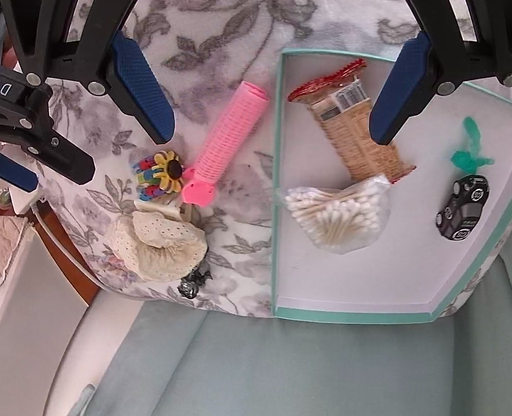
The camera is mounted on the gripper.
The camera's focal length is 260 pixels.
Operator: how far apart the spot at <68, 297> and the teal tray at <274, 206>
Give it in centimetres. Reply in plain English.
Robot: 41.1 centimeters or so.
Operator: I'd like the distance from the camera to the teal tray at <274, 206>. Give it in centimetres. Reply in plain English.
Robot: Roughly 20.0 centimeters.
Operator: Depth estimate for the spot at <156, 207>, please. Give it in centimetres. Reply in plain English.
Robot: It's 21.9 centimeters away.
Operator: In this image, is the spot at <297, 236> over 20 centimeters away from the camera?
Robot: Yes.
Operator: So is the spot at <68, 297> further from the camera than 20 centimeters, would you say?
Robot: Yes.
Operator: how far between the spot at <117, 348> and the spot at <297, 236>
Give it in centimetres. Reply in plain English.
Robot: That's roughly 37.3 centimeters.
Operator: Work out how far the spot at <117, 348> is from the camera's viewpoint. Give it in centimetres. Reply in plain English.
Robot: Looks like 35.2 centimeters.
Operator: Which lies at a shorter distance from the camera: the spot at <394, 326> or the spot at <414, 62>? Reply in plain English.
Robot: Looks like the spot at <414, 62>.
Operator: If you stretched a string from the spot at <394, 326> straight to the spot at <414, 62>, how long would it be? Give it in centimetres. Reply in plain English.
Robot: Around 35.7 centimeters, point to point.
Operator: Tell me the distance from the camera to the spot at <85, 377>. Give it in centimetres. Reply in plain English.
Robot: That's 29.4 centimeters.
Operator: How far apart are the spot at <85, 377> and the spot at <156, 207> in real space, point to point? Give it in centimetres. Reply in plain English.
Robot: Best guess: 36.4 centimeters.
